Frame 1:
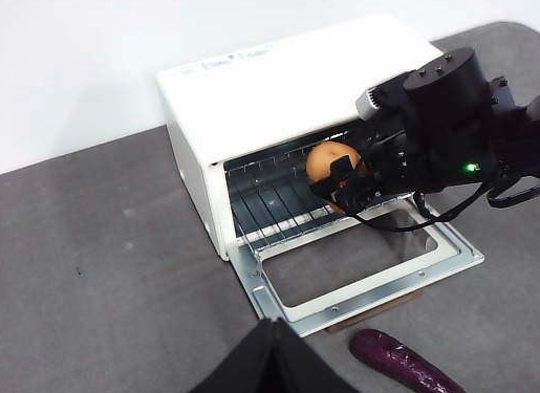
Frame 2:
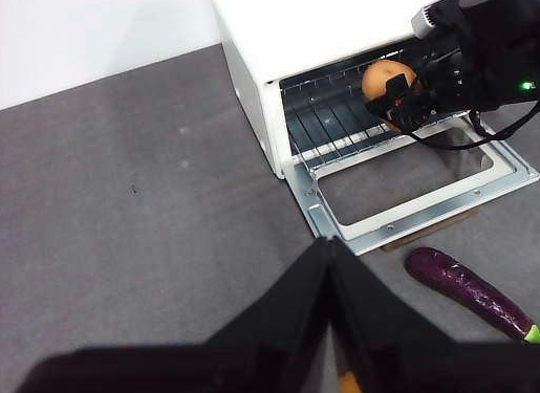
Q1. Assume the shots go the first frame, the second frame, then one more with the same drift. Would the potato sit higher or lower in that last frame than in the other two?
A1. Higher.

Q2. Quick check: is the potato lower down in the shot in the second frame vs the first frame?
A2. No.

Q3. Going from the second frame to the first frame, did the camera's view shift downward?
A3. No.

